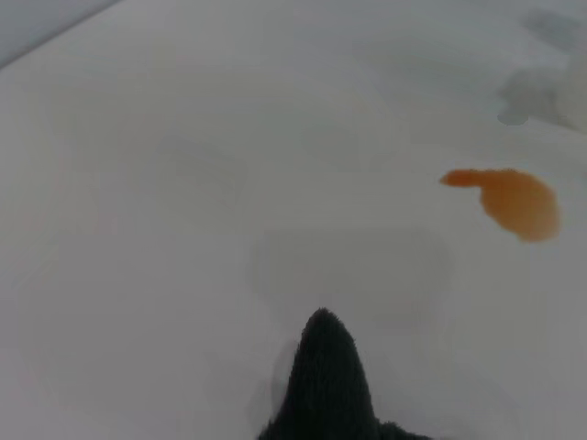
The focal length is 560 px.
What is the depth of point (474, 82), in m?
0.410
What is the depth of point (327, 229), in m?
0.301
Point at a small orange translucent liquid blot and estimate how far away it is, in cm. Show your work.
Position in the image: (516, 199)
Edge pixels: (475, 169), (558, 231)
Apparent span = √((558 - 475)² + (231 - 169)²) = 104 px
Physical span ≈ 5.9 cm
Distance from the camera = focal length · physical span / apparent span = 560 · 5.9 / 104 = 31.8 cm
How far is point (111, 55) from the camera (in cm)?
39.1
